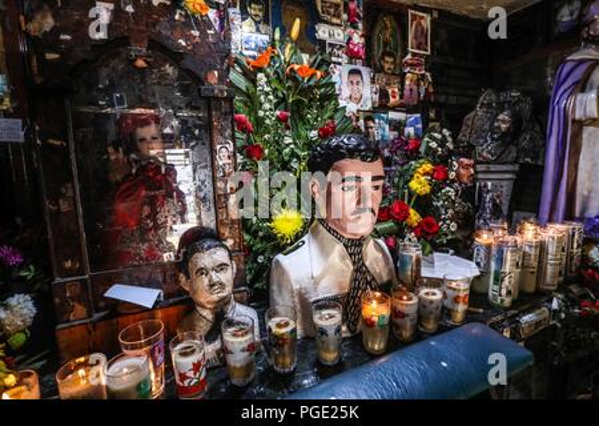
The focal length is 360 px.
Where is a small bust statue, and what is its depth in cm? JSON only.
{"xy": [209, 288], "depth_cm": 69.6}
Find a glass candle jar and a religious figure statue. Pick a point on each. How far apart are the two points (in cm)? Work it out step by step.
Glass candle jar: pixel (240, 349), depth ≈ 63.3 cm
Religious figure statue: pixel (337, 236), depth ≈ 78.8 cm
Offset across the image ≈ 26.8 cm
Depth offset = 78.8 − 63.3 = 15.5 cm
Straight-line distance = √(offset across the image² + depth offset²) = √(26.8² + 15.5²) = 31.0 cm
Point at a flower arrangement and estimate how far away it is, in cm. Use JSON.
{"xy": [281, 135], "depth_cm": 110.1}
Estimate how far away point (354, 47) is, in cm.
161.4
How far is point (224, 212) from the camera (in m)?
0.795
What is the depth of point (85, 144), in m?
0.690
